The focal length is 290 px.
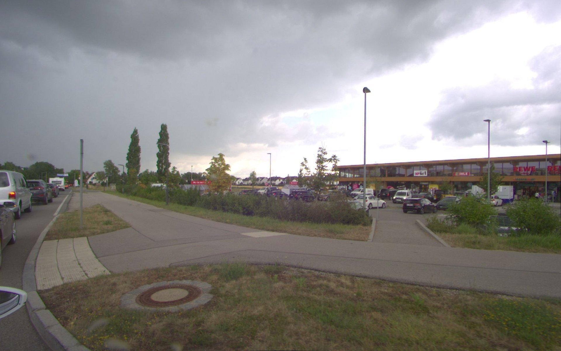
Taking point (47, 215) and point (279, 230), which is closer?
point (279, 230)

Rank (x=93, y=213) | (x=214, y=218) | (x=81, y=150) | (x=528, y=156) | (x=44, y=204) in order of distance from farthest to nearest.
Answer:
1. (x=528, y=156)
2. (x=44, y=204)
3. (x=93, y=213)
4. (x=214, y=218)
5. (x=81, y=150)

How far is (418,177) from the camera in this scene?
64.8m

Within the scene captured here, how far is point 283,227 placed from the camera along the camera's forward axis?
9.50 meters

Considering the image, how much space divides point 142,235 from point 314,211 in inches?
266

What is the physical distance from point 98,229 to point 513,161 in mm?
70638

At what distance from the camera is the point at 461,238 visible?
766 cm

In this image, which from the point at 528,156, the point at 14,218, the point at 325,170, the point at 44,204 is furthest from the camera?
the point at 528,156

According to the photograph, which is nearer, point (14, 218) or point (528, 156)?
point (14, 218)

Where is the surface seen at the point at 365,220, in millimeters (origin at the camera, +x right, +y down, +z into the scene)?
(3157, 1404, 10682)

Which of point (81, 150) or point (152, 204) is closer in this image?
point (81, 150)

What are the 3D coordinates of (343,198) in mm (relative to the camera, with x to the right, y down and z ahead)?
(2495, 688, 11482)

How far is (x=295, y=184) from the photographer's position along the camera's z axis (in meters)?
53.3

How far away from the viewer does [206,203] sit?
25454 mm

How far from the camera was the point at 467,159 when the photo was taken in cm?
6224

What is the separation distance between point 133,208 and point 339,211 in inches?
467

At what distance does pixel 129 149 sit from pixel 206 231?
7645cm

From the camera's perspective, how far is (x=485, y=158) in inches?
2343

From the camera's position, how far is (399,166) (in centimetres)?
7791

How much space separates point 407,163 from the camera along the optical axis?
73221 millimetres

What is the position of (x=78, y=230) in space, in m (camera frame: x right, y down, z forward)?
(-5.86, 1.37, 8.31)

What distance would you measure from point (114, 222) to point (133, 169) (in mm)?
56345

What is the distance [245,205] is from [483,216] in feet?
37.5
